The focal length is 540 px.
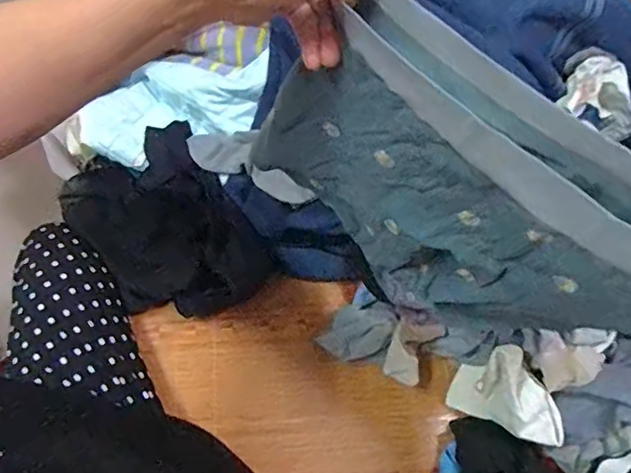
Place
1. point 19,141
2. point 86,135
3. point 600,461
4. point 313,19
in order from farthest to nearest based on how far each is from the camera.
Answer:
point 86,135, point 600,461, point 313,19, point 19,141

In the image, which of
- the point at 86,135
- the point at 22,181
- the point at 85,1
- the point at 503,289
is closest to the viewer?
the point at 85,1

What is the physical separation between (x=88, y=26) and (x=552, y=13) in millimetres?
631

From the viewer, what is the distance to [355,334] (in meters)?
0.690

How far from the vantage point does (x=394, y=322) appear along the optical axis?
2.265ft

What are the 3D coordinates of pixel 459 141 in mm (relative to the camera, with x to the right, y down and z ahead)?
(95, -63, 365)

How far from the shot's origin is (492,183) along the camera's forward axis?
14.67 inches

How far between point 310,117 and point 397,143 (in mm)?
94

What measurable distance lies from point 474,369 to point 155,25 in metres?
0.556

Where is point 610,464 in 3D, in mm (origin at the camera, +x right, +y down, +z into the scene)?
(303, 235, 577)

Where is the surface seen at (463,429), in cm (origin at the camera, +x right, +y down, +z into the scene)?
(18.1, 23.7, 67.8)

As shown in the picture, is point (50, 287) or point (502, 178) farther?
point (50, 287)

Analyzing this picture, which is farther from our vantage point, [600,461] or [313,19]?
[600,461]

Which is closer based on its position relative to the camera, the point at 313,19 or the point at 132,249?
the point at 313,19

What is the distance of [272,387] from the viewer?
688 mm

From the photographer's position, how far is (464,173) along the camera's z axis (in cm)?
38.1

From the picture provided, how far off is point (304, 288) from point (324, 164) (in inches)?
11.06

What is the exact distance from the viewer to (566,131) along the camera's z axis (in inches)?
13.43

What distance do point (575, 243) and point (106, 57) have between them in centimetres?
32.1

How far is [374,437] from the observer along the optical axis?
0.676 m

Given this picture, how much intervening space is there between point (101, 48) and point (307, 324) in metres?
0.478

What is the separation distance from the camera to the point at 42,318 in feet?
1.988

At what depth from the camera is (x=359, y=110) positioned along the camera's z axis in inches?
16.08
